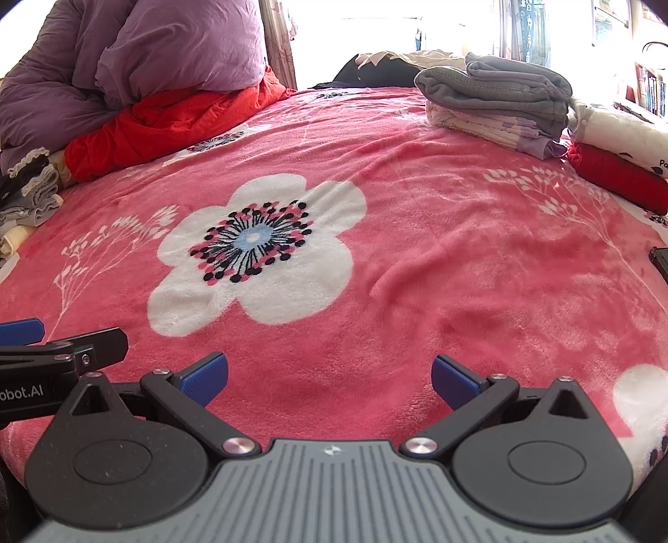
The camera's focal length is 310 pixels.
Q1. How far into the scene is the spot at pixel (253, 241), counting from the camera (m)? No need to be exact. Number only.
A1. 0.29

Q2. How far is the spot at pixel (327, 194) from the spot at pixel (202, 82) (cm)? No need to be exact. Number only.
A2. 49

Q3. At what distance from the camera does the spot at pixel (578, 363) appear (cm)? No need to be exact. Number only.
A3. 15

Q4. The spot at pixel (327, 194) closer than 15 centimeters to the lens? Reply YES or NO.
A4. NO

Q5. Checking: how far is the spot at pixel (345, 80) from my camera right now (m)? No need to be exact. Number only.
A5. 1.05

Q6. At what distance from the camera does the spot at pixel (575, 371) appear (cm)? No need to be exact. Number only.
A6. 15

